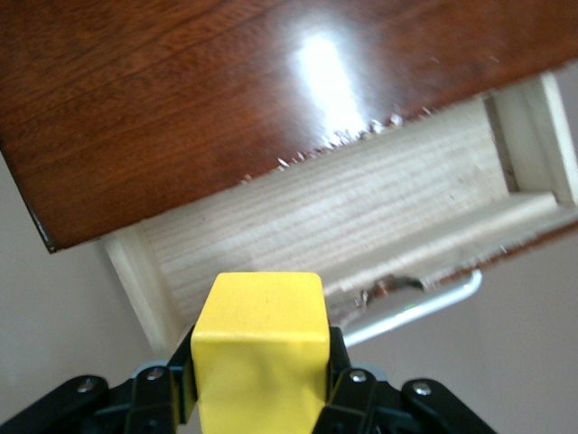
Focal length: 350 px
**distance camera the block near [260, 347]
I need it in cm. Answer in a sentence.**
The camera sees the block near [260, 347] at a depth of 12.0 cm.

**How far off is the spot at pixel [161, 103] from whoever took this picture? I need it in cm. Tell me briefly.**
The depth of the spot at pixel [161, 103] is 18.2 cm.

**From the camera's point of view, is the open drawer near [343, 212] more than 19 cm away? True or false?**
true

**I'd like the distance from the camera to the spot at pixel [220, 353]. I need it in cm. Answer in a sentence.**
Looking through the camera, the spot at pixel [220, 353] is about 12.0 cm away.

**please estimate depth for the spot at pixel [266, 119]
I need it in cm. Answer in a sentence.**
From the viewpoint of this photo, the spot at pixel [266, 119] is 18.6 cm away.

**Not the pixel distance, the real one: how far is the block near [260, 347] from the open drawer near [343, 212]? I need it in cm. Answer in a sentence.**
The estimated distance from the open drawer near [343, 212] to the block near [260, 347] is 17.7 cm.

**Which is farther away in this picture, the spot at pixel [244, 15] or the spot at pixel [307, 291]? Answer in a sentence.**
Between the spot at pixel [244, 15] and the spot at pixel [307, 291], the greater distance from the camera belongs to the spot at pixel [244, 15].

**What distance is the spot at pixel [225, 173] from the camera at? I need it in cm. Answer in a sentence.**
Seen from the camera, the spot at pixel [225, 173] lies at a depth of 18.6 cm.

